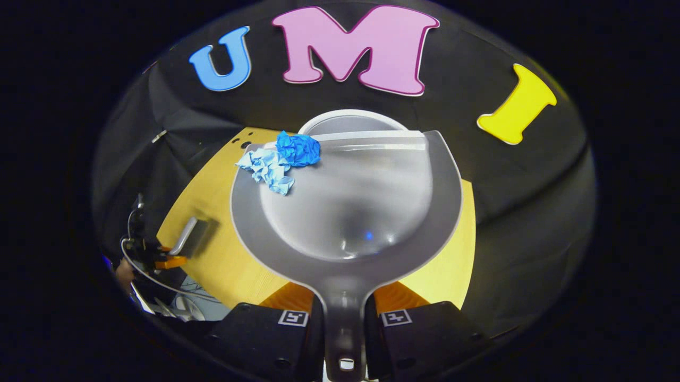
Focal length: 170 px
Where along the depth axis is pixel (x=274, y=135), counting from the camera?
64.6 centimeters.
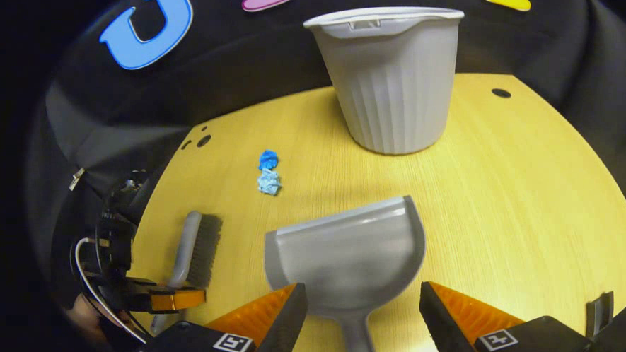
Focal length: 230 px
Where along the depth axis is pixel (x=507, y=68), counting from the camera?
39.3 centimeters.
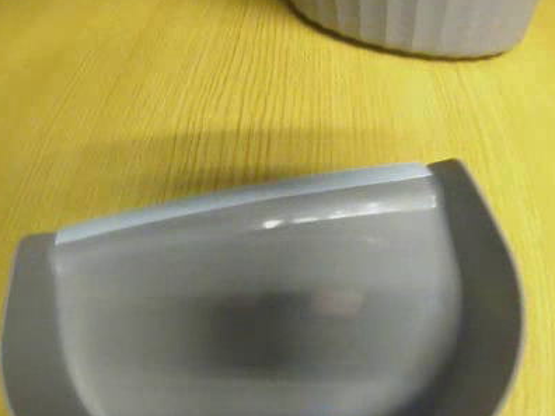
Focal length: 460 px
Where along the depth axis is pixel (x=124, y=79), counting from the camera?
26.9 centimeters.
